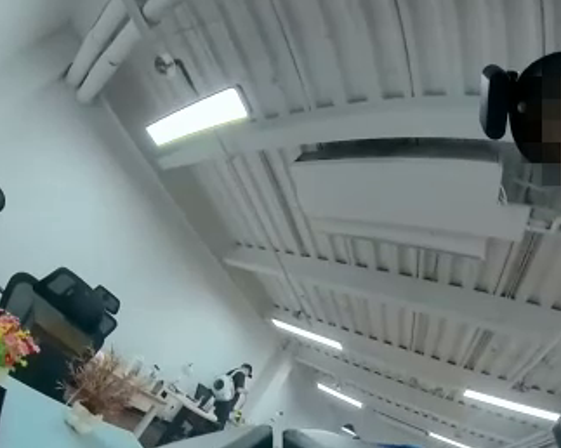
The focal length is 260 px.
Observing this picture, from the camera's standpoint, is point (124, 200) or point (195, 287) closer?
point (124, 200)

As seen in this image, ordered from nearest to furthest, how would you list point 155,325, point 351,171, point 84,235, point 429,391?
point 351,171, point 84,235, point 155,325, point 429,391

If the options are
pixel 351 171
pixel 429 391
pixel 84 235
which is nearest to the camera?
pixel 351 171

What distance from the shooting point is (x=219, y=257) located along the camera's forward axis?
4.587m

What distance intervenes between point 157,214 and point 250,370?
11.647ft

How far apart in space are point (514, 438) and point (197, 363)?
6.445 m

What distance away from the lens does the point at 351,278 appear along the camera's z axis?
3.336 meters

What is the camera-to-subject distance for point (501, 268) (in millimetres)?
2205

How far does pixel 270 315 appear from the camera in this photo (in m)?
5.420

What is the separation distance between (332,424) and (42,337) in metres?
6.255

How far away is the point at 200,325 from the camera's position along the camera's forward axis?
4160mm

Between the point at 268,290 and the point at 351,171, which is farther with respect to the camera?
the point at 268,290

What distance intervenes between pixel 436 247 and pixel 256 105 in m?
2.208

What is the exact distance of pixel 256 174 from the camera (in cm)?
336.3

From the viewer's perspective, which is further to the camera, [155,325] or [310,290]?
[310,290]

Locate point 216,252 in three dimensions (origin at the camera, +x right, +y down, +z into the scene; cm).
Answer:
(-112.7, 47.6, 454.0)

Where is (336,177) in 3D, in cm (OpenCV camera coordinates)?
(46.8, -40.1, 227.0)

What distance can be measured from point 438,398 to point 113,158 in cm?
710.4

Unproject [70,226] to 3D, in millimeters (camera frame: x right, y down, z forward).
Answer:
(-2552, -104, 2788)

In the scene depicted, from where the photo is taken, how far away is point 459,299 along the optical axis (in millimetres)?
2568

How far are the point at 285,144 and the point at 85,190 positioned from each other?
8.346 feet

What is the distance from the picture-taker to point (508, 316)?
219.3cm

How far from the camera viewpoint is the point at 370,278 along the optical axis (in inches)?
126.86
